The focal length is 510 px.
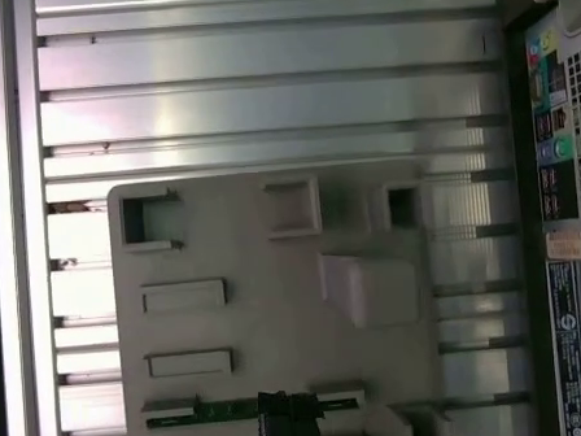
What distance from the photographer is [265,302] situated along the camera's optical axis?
1.149 ft

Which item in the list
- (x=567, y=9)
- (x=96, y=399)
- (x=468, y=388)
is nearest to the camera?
(x=567, y=9)

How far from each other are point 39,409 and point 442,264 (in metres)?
0.30

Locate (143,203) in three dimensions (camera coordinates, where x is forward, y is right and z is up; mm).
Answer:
(345, -101, 10)

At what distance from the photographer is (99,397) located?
1.131 feet

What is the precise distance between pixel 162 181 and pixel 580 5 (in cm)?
27.9

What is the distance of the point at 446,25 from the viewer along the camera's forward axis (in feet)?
1.24

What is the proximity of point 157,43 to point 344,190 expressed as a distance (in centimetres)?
16.8

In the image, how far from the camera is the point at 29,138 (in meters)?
0.35

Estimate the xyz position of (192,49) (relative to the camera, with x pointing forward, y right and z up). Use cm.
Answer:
(36.1, -7.0, 11.9)

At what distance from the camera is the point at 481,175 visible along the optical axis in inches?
14.75

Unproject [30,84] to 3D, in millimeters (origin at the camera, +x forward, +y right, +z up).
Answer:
(349, -183, 94)

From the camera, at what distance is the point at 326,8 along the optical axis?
37.0 cm

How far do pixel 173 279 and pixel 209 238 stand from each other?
0.04 metres

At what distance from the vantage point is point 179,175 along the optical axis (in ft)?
1.17

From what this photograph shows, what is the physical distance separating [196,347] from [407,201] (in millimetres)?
173

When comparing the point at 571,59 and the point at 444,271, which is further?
the point at 444,271

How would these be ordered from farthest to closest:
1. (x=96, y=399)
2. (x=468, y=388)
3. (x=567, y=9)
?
(x=468, y=388) → (x=96, y=399) → (x=567, y=9)

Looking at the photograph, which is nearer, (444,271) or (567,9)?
(567,9)

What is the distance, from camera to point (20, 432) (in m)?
0.34

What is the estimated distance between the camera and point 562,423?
1.160ft

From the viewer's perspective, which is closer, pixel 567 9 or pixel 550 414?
pixel 567 9
